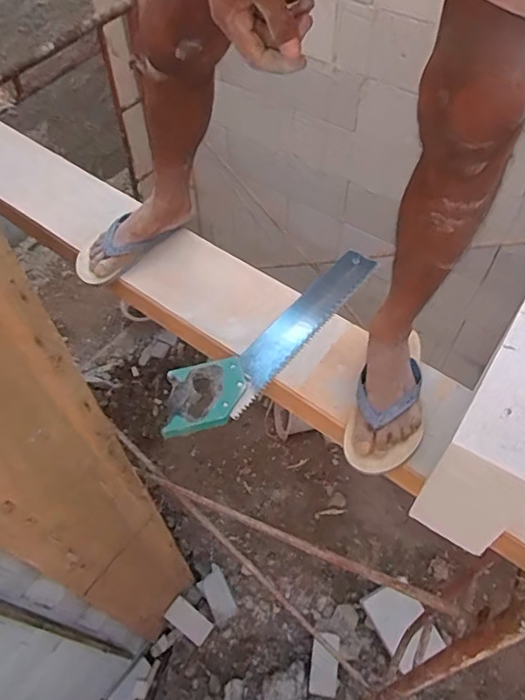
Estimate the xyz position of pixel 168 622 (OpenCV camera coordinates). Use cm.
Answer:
(-39.5, 114.8, 222.0)

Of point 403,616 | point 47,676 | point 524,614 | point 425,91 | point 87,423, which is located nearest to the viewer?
point 425,91

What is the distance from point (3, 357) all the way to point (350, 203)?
1.555m

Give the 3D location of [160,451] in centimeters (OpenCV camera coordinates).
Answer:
(-52.9, 52.5, 272.1)

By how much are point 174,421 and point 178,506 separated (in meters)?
1.860

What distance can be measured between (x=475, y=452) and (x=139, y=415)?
8.127 feet

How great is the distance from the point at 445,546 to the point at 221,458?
109.5 cm

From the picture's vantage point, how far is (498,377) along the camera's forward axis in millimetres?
604

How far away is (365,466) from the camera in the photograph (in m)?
0.752

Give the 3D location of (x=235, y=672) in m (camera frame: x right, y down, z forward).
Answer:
(-0.101, 1.229, 2.010)

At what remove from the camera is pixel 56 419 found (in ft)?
3.132

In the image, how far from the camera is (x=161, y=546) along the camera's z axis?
1.782 m

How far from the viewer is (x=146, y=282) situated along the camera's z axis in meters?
0.990

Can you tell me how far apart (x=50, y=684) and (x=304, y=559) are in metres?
1.088

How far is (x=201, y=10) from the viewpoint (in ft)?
1.820

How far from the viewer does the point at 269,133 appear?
2.083 metres

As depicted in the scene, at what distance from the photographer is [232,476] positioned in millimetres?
2568

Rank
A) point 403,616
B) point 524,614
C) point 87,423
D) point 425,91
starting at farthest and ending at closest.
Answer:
1. point 403,616
2. point 87,423
3. point 524,614
4. point 425,91

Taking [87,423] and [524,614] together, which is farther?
[87,423]

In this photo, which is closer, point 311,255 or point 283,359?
point 283,359

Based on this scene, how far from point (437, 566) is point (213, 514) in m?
0.996

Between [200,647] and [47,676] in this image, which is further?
[200,647]

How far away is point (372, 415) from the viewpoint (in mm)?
757
